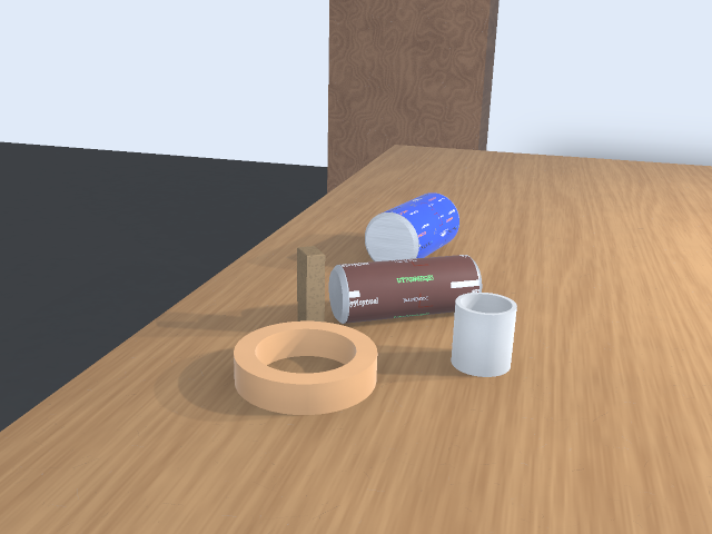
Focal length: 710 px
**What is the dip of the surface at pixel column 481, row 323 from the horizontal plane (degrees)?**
90

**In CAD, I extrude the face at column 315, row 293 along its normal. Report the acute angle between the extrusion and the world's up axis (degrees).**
90

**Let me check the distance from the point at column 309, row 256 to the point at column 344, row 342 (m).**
0.081

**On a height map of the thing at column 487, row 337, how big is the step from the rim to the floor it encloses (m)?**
0.048

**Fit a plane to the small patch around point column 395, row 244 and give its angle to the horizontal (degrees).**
90

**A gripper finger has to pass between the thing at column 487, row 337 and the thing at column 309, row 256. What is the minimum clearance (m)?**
0.115

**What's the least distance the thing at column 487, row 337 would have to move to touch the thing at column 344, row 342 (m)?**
0.065

